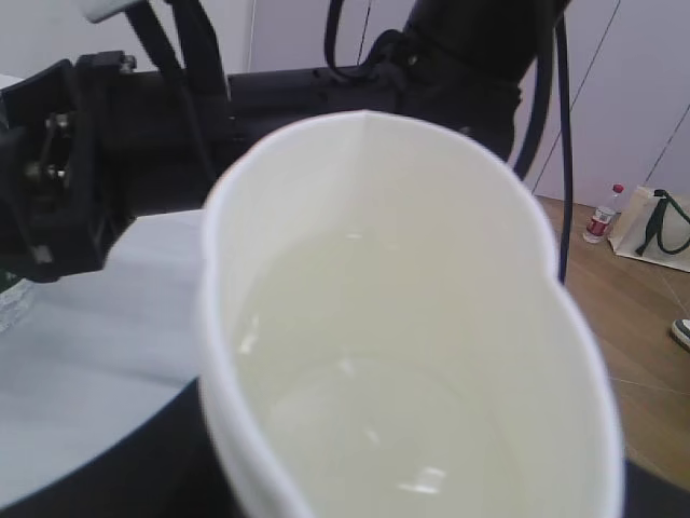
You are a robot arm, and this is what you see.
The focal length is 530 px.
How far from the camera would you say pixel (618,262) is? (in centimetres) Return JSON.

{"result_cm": 195.5}

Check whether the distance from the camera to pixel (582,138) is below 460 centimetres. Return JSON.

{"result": true}

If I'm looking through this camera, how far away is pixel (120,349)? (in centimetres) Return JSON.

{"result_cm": 24.9}

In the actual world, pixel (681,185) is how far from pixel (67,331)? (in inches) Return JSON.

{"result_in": 93.9}

